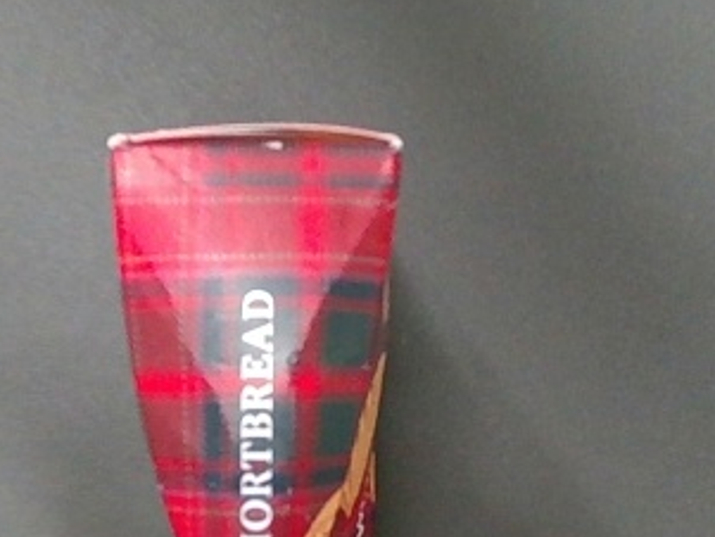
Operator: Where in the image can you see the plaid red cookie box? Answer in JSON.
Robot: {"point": [264, 374]}
